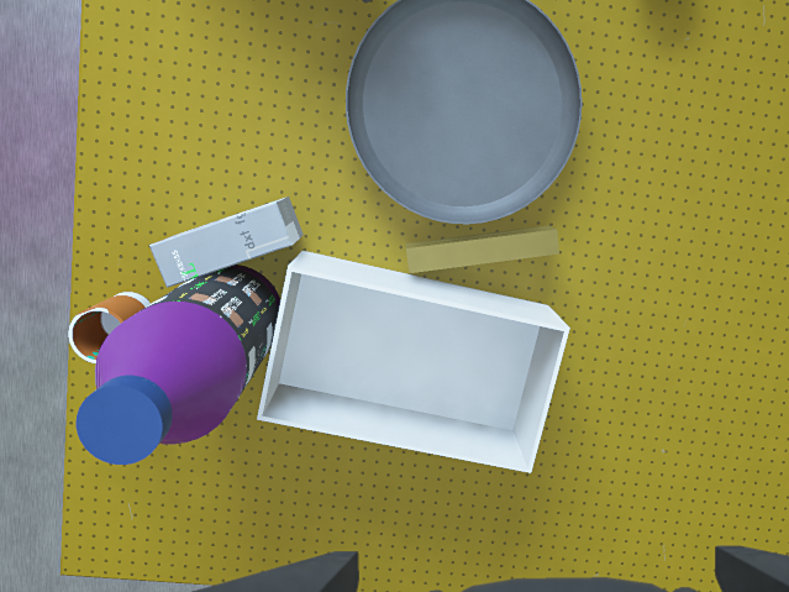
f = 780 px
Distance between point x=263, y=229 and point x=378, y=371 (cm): 11.9
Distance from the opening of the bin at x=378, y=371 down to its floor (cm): 5.9
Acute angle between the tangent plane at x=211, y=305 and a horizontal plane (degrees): 90
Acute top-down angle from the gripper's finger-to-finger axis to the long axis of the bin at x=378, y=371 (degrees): 15
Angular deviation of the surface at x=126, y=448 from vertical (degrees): 90
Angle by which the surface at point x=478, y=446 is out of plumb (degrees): 0
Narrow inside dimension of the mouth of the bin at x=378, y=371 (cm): 8.1
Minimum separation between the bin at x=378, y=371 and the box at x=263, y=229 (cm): 0.9
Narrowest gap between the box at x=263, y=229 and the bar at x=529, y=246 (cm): 6.1
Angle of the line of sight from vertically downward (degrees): 11
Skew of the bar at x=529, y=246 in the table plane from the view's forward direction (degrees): 81
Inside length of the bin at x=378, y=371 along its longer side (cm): 14.9
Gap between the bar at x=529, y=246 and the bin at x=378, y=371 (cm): 0.4
